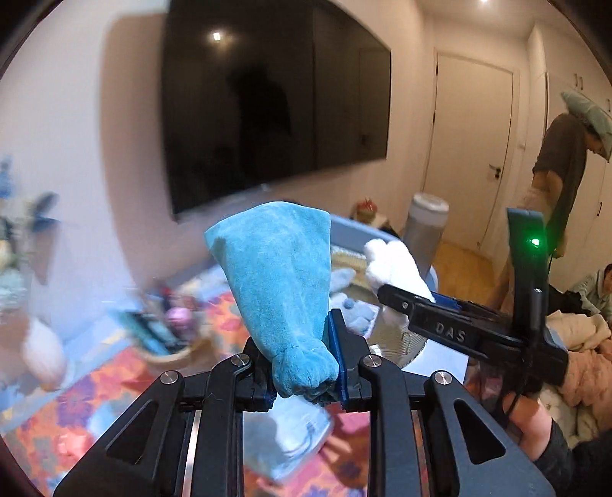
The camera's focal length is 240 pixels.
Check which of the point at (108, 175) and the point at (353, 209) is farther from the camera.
Of the two, the point at (108, 175) and the point at (353, 209), the farther is the point at (353, 209).

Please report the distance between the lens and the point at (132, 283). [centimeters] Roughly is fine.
From where the picture was taken, the point at (132, 283) is about 39 cm away.

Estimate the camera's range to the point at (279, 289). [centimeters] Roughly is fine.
By my estimate, the point at (279, 289) is 9 cm from the camera.

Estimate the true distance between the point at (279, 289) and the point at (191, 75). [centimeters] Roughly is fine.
Measured in 3D, the distance from the point at (279, 289) to the point at (191, 75) is 36 cm.

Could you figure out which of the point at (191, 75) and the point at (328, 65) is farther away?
Comparing the point at (191, 75) with the point at (328, 65), the object at greater depth is the point at (328, 65).

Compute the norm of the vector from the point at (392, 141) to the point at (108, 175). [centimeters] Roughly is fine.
The segment joining the point at (392, 141) and the point at (108, 175) has a length of 142 cm.

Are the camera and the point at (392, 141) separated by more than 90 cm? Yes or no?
yes

